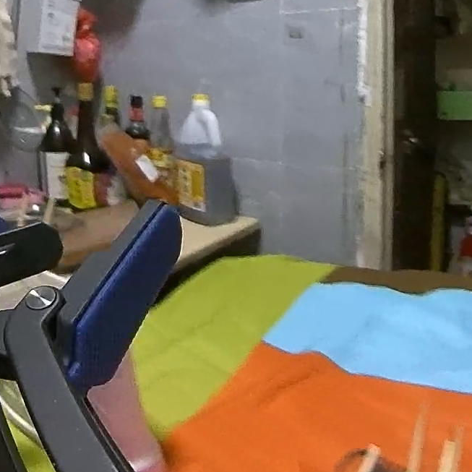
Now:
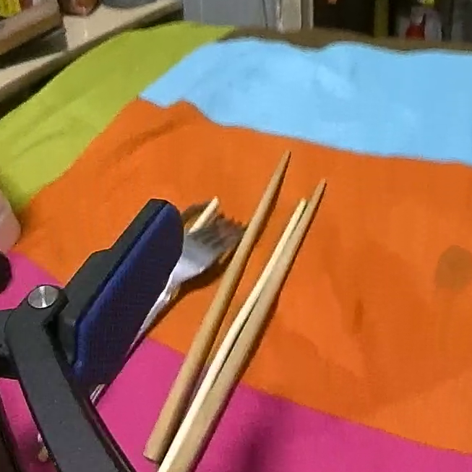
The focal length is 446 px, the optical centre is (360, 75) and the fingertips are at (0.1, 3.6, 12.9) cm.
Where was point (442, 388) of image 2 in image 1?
out of view
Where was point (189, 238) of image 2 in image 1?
out of view
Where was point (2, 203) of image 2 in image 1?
[151, 438]
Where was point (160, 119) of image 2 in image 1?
[293, 367]
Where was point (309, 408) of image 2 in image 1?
out of view
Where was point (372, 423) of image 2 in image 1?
out of view
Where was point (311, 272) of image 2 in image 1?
out of view
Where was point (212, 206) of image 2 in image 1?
[372, 453]
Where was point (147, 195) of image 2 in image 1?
[302, 441]
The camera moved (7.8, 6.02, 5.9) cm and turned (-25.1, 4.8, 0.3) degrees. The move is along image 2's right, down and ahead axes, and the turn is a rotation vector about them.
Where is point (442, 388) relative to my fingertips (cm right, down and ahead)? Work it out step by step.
Match in image 1: out of view, so can't triangulate
Depth: about 15.3 cm
Right of the camera: about 3.5 cm
Down from the camera: about 13.4 cm
From the fingertips = (right, down, depth) - fingertips = (3.5, 13.4, 15.3) - (0.1, 3.6, 12.9) = (3.4, 9.8, 2.4) cm
Between the fingers? no
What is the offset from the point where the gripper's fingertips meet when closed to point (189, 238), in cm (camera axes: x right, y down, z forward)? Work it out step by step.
Match in image 1: out of view, so can't triangulate
Depth: about 22.3 cm
Right of the camera: about -9.6 cm
Down from the camera: about 9.1 cm
From the fingertips = (right, down, depth) - fingertips = (-9.6, 9.1, 22.3) - (0.1, 3.6, 12.9) = (-9.7, 5.5, 9.4) cm
Between the fingers? no
